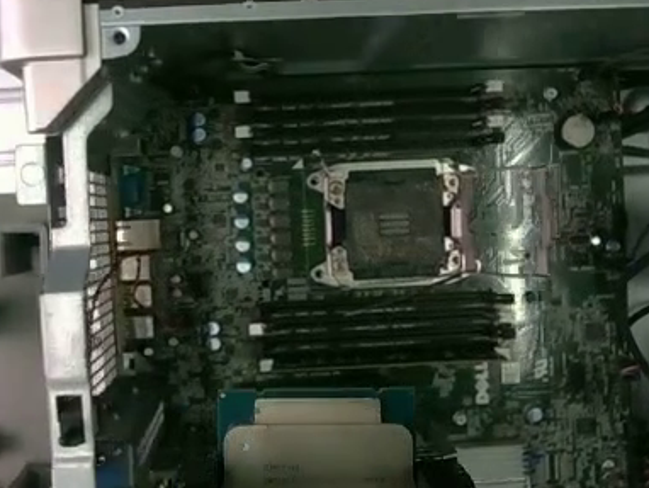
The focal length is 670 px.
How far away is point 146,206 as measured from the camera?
1.309ft

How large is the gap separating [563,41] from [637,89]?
0.108m

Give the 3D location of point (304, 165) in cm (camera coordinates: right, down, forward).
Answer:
(-1.2, -4.7, 40.7)

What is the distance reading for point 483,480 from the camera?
41.5 centimetres

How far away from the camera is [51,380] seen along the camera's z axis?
25.1 centimetres

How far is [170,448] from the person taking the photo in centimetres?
38.5

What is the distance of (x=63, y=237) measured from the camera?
0.264 m

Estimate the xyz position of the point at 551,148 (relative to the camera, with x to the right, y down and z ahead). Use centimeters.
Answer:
(13.8, -5.8, 41.9)

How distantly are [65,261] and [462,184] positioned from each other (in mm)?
241

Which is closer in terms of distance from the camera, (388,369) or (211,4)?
(211,4)

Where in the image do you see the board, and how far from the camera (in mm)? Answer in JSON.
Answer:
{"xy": [536, 320], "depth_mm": 423}

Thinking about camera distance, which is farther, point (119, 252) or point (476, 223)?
point (476, 223)

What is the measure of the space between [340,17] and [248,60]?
118 mm

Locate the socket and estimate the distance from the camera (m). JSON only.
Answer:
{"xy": [391, 220], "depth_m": 0.410}

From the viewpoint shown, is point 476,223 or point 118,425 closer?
point 118,425

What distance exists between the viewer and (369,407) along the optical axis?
15.3 cm

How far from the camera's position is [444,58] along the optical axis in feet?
1.269

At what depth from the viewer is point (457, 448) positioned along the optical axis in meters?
0.419
